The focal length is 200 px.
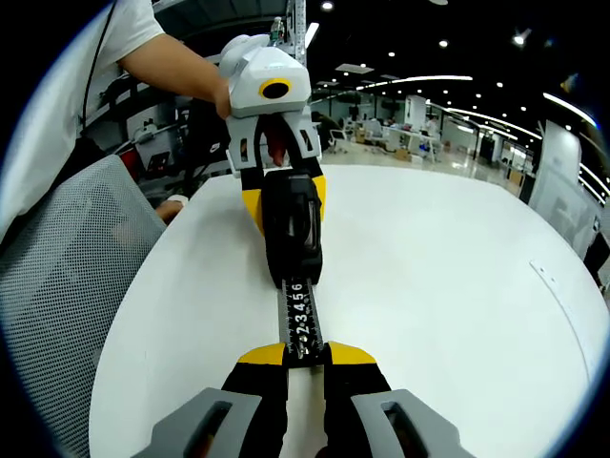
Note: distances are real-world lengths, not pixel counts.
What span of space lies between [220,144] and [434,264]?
1.140 meters

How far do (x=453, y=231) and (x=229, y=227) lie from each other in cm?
33.2

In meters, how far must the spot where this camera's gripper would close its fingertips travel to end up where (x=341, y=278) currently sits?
0.072

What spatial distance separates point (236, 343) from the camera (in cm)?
13.1

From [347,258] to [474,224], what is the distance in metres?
0.262

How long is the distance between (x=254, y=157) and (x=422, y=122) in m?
5.871

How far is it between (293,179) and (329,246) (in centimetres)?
8.9

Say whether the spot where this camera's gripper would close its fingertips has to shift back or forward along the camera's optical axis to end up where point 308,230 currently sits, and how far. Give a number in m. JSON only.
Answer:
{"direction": "forward", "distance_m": 0.041}

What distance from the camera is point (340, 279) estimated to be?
185mm

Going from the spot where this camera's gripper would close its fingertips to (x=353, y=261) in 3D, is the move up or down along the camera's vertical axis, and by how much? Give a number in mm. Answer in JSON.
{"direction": "up", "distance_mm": 40}

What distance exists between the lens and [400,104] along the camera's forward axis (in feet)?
13.989

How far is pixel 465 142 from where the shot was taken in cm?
365.8

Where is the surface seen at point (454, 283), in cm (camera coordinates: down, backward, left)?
(4.4, -16.7, -15.2)

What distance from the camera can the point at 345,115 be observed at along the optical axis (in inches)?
184.46

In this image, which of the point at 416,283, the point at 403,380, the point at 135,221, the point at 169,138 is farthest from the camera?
the point at 169,138

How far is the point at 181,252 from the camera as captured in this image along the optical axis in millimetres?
224

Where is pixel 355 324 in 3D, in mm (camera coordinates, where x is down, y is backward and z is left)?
(64, -143, -36)

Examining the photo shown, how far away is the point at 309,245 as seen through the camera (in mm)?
168

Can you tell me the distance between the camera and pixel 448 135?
3.930m

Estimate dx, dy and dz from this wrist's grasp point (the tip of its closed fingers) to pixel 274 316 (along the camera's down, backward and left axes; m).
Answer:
(-0.002, -0.027, 0.030)

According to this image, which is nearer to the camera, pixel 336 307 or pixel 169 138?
pixel 336 307

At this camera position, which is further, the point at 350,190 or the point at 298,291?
the point at 350,190

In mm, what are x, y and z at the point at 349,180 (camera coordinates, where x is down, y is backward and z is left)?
(-132, -422, -91)

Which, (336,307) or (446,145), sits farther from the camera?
(446,145)

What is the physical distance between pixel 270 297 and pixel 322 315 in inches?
1.94

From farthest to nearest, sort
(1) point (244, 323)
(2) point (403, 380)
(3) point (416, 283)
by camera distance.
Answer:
(3) point (416, 283)
(1) point (244, 323)
(2) point (403, 380)

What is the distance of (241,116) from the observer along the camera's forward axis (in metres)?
0.179
